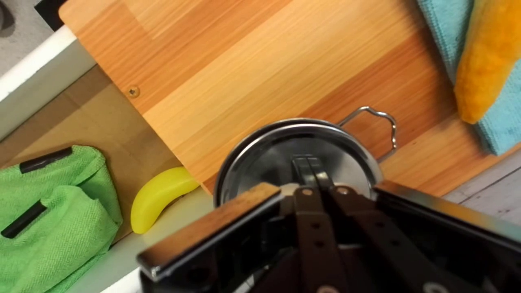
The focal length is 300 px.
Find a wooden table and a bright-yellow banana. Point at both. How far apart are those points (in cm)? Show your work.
Wooden table: pixel (244, 73), depth ≈ 18.8 cm
Bright-yellow banana: pixel (162, 199), depth ≈ 29.1 cm
Difference in the image plane ≈ 12.9 cm
Depth difference = 29.1 - 18.8 = 10.3 cm
Total distance = √(difference in the image plane² + depth difference²) = √(12.9² + 10.3²) = 16.5 cm
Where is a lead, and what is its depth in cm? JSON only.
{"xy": [264, 158], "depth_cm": 17.4}
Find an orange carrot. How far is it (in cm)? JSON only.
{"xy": [484, 73], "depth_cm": 15.9}
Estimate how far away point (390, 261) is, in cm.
8.0
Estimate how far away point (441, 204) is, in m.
0.111
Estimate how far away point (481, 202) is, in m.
0.191
